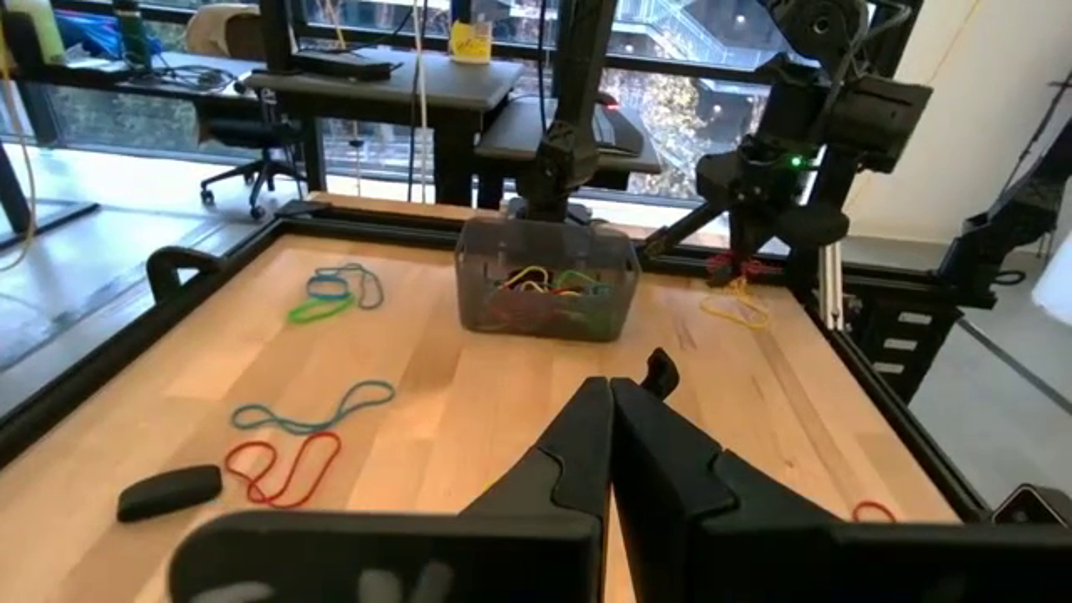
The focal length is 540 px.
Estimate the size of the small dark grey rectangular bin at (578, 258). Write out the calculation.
True size ≈ 18.5 cm
Opposite edges: (456, 271), (636, 287)
Size in pixels = √((636 − 456)² + (287 − 271)²) = 181 px
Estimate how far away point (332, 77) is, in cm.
101.9
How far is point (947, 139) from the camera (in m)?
2.79
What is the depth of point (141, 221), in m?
2.74
